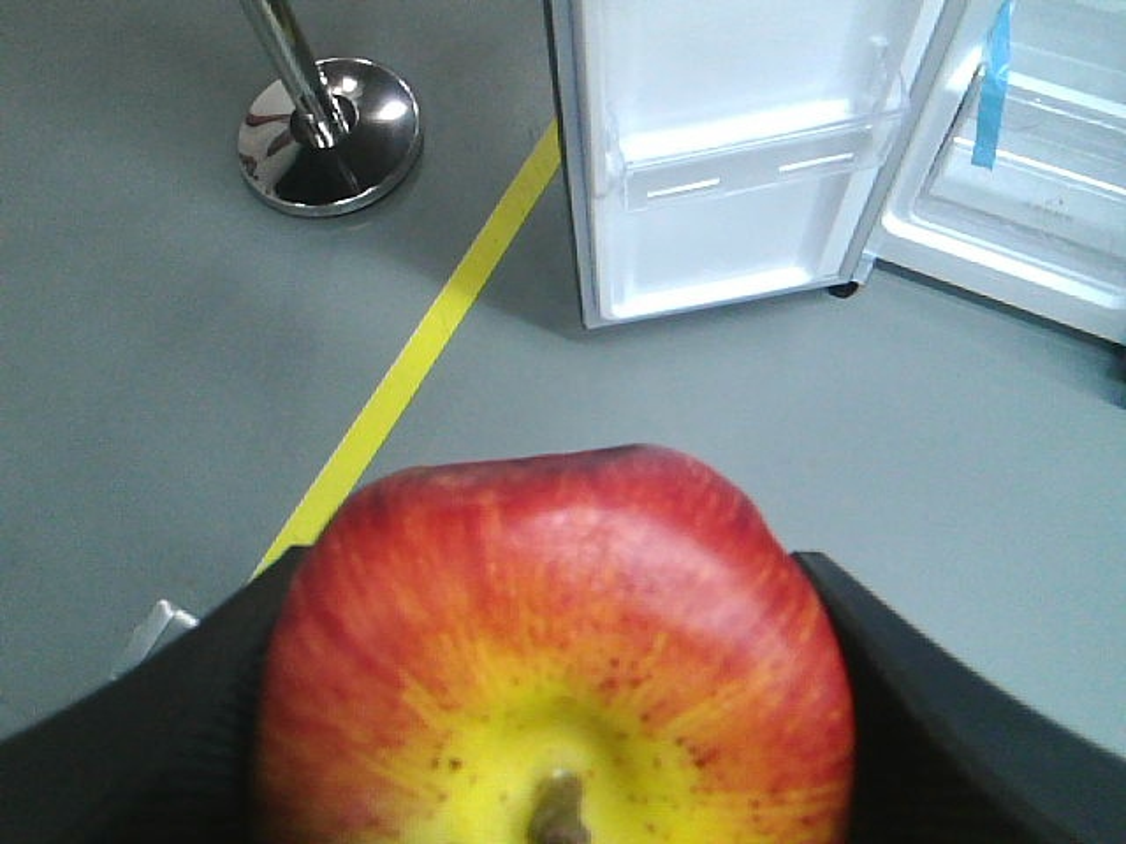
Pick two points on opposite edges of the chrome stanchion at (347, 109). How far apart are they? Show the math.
True size ≈ 28.4 cm
Endpoints: (251, 107), (418, 111)
Size in the image = √((418 - 251)² + (111 - 107)²) = 167 px
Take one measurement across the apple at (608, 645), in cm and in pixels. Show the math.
True size ≈ 6.0 cm
Endpoints: (270, 645), (836, 645)
Size in the image = 836 - 270 = 566 px
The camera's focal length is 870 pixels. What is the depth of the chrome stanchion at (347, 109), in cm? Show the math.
Distance from the camera = focal length · true size / size in the image = 870 · 28.4 / 167 = 148.0 cm
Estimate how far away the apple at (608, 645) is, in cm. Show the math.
Distance from the camera = focal length · true size / size in the image = 870 · 6.0 / 566 = 9.2 cm
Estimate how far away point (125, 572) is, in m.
1.179
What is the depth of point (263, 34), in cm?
123.3
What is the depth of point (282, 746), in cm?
8.8
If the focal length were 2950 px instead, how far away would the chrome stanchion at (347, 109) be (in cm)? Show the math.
Distance from the camera = focal length · true size / size in the image = 2950 · 28.4 / 167 = 501.7 cm
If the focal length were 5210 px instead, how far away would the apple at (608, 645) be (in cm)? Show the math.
Distance from the camera = focal length · true size / size in the image = 5210 · 6.0 / 566 = 55.2 cm
